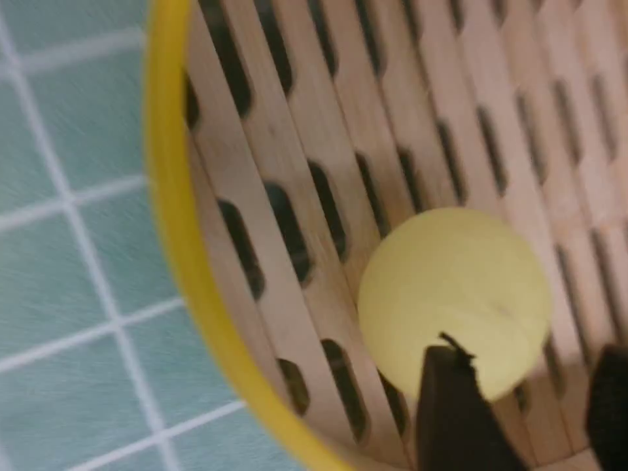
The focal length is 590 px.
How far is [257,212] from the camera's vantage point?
0.567 feet

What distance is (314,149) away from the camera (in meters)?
0.176

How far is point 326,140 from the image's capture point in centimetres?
17.7

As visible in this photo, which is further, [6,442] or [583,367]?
[583,367]

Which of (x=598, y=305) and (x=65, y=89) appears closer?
(x=65, y=89)

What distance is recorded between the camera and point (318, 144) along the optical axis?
17.6cm

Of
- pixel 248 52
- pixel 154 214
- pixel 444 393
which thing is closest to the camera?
pixel 444 393

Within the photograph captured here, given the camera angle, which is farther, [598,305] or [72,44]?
[598,305]

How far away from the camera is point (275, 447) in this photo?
0.208 metres

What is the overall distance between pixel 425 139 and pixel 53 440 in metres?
0.153

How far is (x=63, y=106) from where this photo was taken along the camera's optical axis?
18.0 centimetres

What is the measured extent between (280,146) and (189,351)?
7.7 centimetres

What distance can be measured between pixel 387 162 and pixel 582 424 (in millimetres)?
94

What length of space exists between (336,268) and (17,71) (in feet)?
0.369

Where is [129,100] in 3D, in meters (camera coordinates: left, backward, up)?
(0.058, -0.185, 0.042)

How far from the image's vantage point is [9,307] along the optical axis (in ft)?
0.598

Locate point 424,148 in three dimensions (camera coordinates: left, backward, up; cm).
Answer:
(-3.4, -18.4, 2.7)

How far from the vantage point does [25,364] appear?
18.5 cm

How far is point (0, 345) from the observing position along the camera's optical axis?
0.183 meters

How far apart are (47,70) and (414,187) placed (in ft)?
0.385

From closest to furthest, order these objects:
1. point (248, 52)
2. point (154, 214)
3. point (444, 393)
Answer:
point (444, 393) → point (248, 52) → point (154, 214)

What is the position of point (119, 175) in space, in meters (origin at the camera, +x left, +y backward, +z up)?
(0.062, -0.187, 0.019)

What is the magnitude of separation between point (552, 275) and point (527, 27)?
0.081 metres
